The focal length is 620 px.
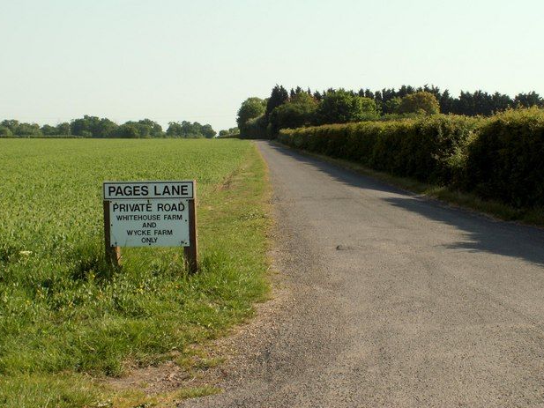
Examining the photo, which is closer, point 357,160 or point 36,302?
point 36,302

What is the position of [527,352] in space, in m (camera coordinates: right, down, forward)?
(2.10, 1.23, 5.07)

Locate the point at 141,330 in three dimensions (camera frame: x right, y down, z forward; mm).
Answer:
(-1184, 1152, 5611)

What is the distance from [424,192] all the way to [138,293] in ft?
50.9

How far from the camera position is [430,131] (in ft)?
75.1

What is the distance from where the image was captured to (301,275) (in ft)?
27.1

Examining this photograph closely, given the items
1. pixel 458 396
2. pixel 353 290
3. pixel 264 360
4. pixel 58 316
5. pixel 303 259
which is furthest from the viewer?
pixel 303 259

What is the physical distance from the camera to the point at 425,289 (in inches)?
286

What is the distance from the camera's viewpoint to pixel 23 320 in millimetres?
5926

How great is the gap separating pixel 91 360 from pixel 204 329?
1.17m

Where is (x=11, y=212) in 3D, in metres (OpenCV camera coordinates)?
(-6.05, 0.21, 14.39)

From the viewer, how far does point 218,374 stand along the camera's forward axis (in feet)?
16.1

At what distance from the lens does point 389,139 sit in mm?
28223

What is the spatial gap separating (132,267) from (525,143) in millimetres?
10565

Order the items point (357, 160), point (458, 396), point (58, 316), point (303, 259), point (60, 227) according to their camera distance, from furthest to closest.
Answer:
point (357, 160)
point (60, 227)
point (303, 259)
point (58, 316)
point (458, 396)

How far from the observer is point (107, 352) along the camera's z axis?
519 centimetres

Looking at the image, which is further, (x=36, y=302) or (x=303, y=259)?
(x=303, y=259)

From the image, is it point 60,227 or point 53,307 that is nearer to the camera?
point 53,307

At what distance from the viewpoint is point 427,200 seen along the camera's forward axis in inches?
735

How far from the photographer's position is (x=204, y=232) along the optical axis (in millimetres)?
12226

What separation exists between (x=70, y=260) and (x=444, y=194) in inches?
519

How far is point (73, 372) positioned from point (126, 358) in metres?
0.46

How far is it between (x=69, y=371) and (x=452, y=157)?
16849 millimetres
